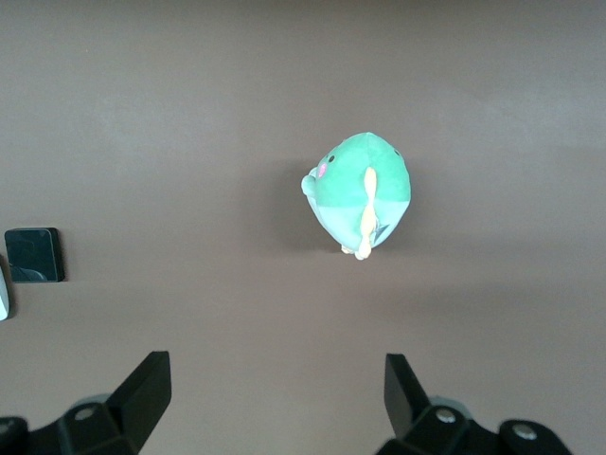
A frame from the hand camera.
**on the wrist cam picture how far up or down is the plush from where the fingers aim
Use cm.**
7.4 up

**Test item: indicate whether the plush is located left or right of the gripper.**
right

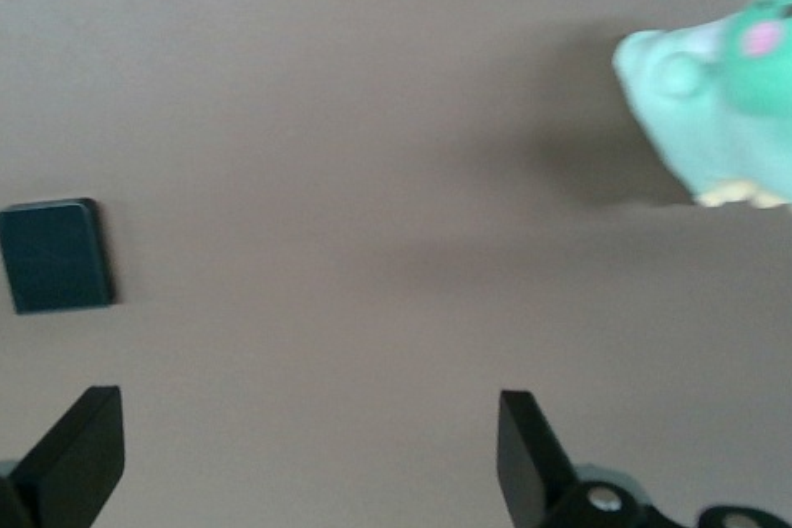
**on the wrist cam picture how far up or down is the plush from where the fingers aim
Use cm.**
7.6 up

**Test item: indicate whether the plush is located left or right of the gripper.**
right

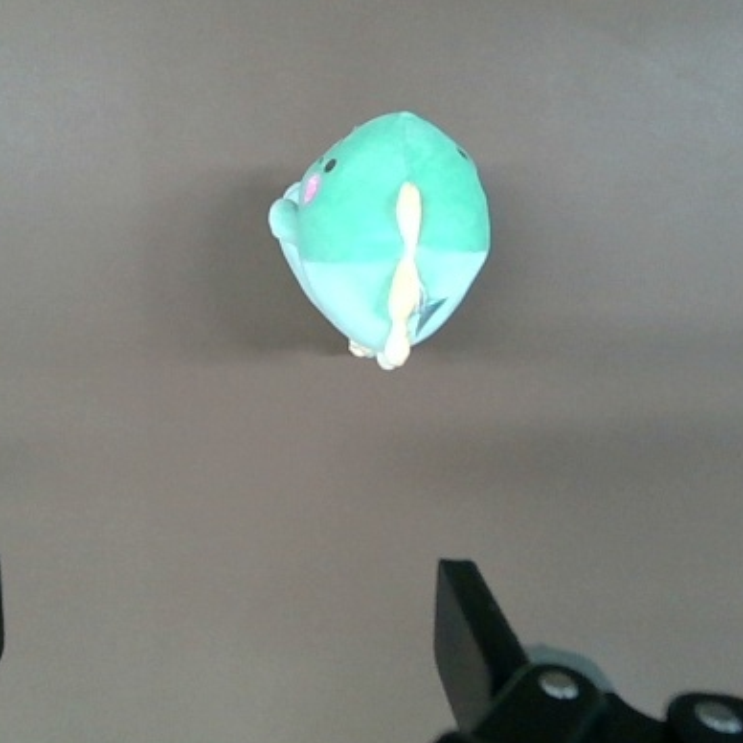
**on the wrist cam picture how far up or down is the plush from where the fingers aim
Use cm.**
7.4 up

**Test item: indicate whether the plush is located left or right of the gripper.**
right

